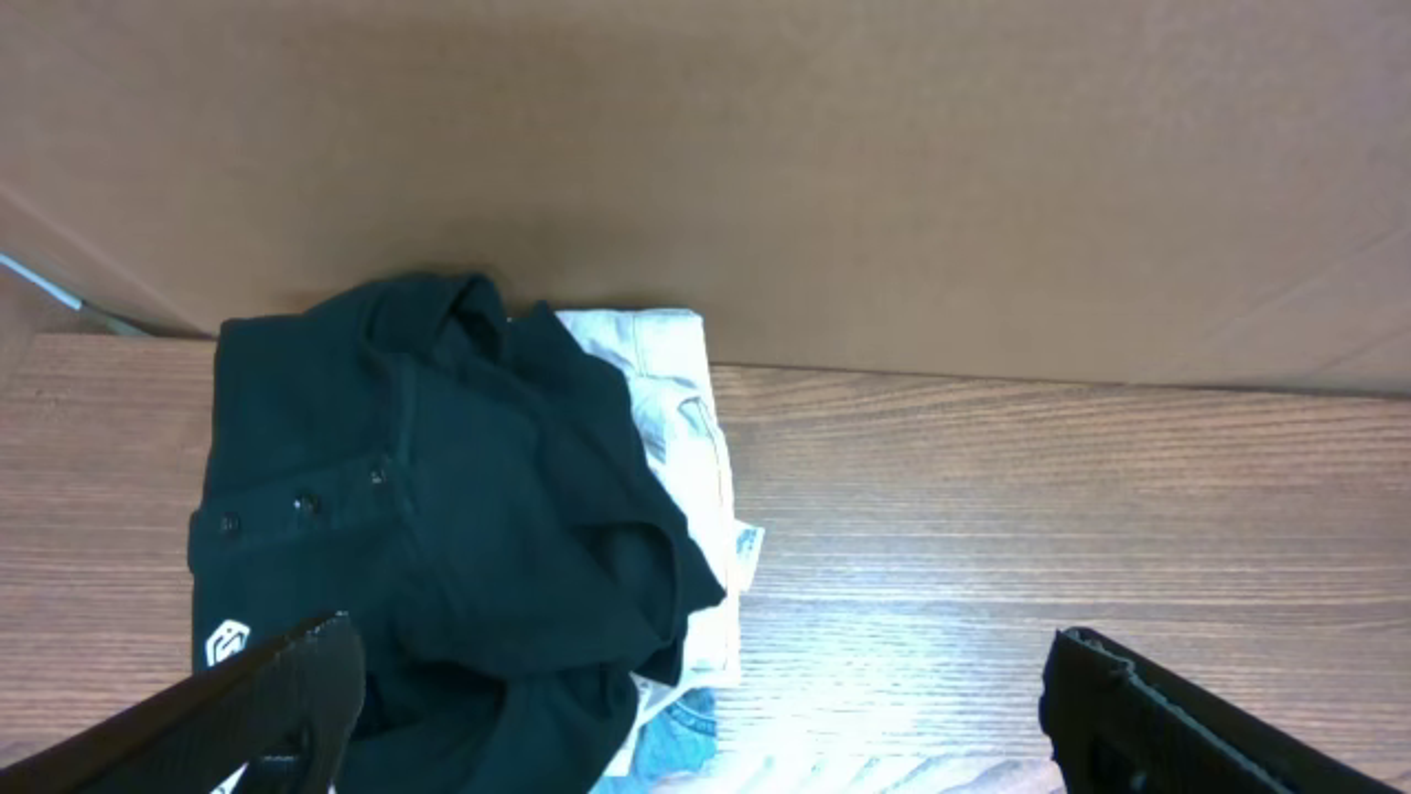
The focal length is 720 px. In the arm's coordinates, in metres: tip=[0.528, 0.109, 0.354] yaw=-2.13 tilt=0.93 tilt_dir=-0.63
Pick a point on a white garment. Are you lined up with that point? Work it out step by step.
White garment: at (649, 342)
Spot straight below the gripper: (649, 733)
Offset right in the image: about -0.010 m
Offset up in the image: about 0.198 m
Image right, in the arm's axes = (cos(yaw), sin(yaw)) = (cos(-2.13), sin(-2.13)) = (-0.531, -0.848)
Image up, in the arm's axes = (-sin(yaw), cos(yaw)) = (0.848, -0.531)
Move = offset right * image right + offset up * image up = -0.010 * (-0.531, -0.848) + 0.198 * (0.848, -0.531) = (0.173, -0.097) m
New position = tip + move = (0.528, 0.109) + (0.173, -0.097) = (0.701, 0.012) m
Distance to move = sqrt(0.173^2 + (-0.097)^2) = 0.198 m
Lined up (within 0.02 m)? 0.198 >= 0.02, so no
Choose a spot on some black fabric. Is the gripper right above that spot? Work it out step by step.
Black fabric: at (433, 497)
Spot straight below the gripper: (649, 733)
Offset right in the image: about -0.098 m
Offset up in the image: about 0.087 m
Image right, in the arm's axes = (cos(yaw), sin(yaw)) = (cos(-2.13), sin(-2.13)) = (-0.531, -0.848)
Image up, in the arm's axes = (-sin(yaw), cos(yaw)) = (0.848, -0.531)
Move = offset right * image right + offset up * image up = -0.098 * (-0.531, -0.848) + 0.087 * (0.848, -0.531) = (0.126, 0.037) m
New position = tip + move = (0.528, 0.109) + (0.126, 0.037) = (0.654, 0.146) m
Distance to move = sqrt(0.126^2 + 0.037^2) = 0.131 m
Lined up (within 0.02 m)? 0.131 >= 0.02, so no
